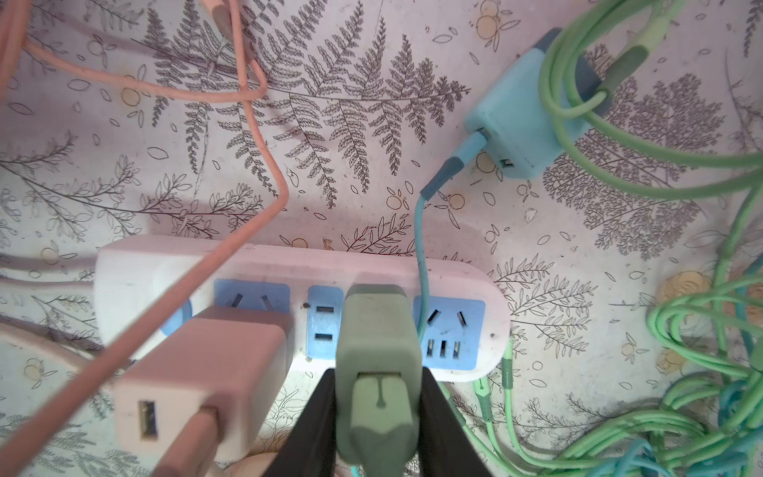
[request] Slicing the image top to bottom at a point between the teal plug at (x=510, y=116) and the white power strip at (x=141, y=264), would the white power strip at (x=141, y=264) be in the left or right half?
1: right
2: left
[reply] 2
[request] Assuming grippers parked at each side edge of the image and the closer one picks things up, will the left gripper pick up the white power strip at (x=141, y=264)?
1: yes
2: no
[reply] 1
